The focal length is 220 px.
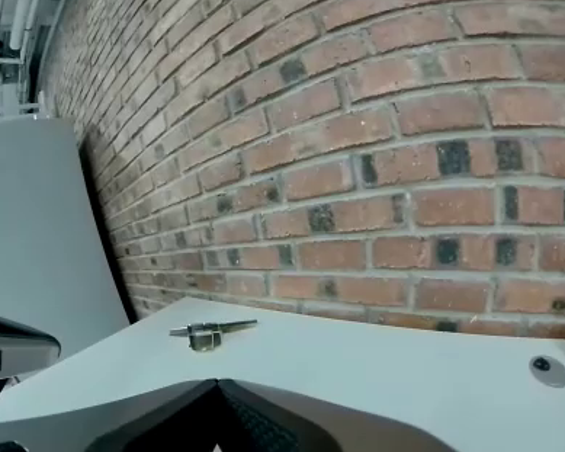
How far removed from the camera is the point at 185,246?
0.524 m

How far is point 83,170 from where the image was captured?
0.760 m

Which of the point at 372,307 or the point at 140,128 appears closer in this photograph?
the point at 372,307

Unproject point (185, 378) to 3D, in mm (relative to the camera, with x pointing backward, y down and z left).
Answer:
(-240, 215, 129)

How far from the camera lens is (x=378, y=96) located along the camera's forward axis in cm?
29.0

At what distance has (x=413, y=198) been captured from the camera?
296 mm

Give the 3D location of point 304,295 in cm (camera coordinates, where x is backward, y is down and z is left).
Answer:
(-39.5, 12.6, -4.3)

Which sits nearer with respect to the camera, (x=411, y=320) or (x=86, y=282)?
(x=411, y=320)

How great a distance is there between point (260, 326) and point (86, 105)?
1072 millimetres

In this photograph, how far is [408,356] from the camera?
0.812 ft

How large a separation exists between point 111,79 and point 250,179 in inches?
25.56

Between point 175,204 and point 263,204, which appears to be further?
point 175,204

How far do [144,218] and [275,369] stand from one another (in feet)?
1.892

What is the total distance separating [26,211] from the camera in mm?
416

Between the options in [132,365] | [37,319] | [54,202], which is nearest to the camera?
[132,365]

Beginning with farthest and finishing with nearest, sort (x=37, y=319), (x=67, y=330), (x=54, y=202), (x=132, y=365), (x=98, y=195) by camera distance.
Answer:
(x=98, y=195) → (x=54, y=202) → (x=67, y=330) → (x=37, y=319) → (x=132, y=365)

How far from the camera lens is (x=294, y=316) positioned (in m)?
0.393

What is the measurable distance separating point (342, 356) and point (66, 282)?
2.768 feet

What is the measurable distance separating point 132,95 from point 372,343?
795 mm

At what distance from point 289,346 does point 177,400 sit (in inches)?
10.71

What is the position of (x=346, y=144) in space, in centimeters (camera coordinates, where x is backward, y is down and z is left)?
(-32.2, -11.6, -9.3)

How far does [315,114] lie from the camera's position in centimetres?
33.2

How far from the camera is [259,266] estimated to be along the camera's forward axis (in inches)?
16.97
